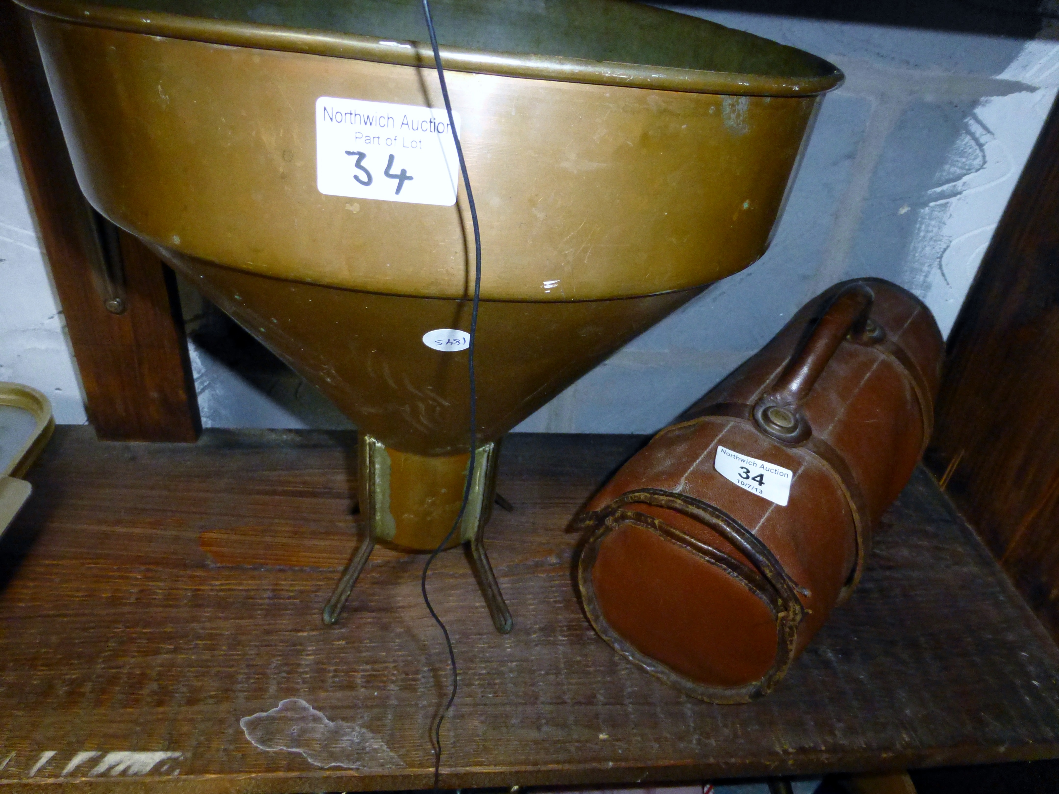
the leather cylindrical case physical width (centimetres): 18
